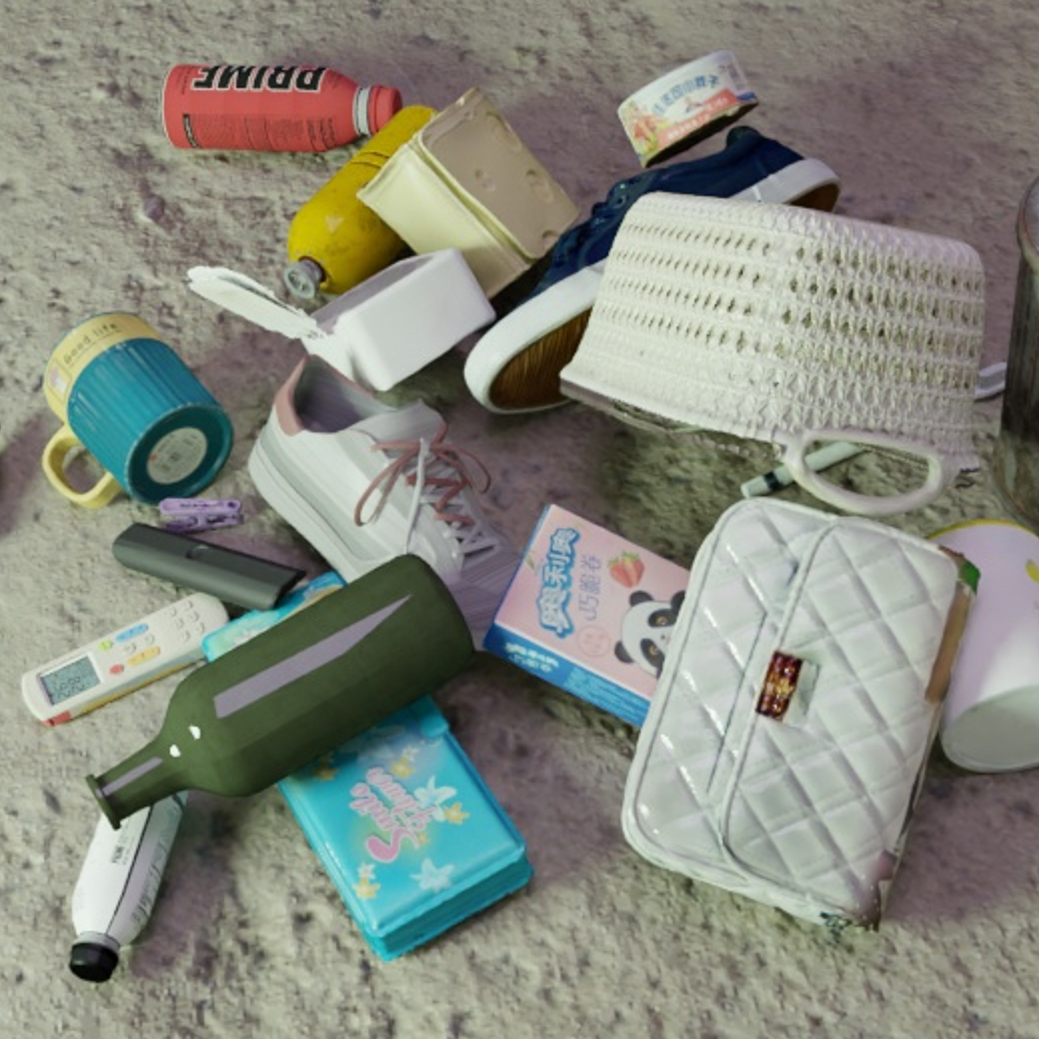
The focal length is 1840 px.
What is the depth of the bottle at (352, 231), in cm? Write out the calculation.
Edges: (436, 112), (283, 271)
Physical size ≈ 15.1 cm
Apparent size = √((436 − 283)² + (271 − 112)²) = 221 px
Distance = focal length × physical size ÷ apparent size = 1840 × 15.1 ÷ 221 = 125.7 cm
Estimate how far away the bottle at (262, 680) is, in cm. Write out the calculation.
Edges: (100, 807), (456, 601)
Physical size ≈ 21.2 cm
Apparent size = √((456 − 100)² + (807 − 601)²) = 411 px
Distance = focal length × physical size ÷ apparent size = 1840 × 21.2 ÷ 411 = 94.9 cm
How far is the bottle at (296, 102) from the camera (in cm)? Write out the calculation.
Edges: (162, 102), (401, 107)
Physical size ≈ 17.8 cm
Apparent size = √((401 − 162)² + (107 − 102)²) = 239 px
Distance = focal length × physical size ÷ apparent size = 1840 × 17.8 ÷ 239 = 137.0 cm
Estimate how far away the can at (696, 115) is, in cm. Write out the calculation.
Edges: (627, 138), (745, 73)
Physical size ≈ 8.9 cm
Apparent size = √((745 − 627)² + (138 − 73)²) = 135 px
Distance = focal length × physical size ÷ apparent size = 1840 × 8.9 ÷ 135 = 121.3 cm
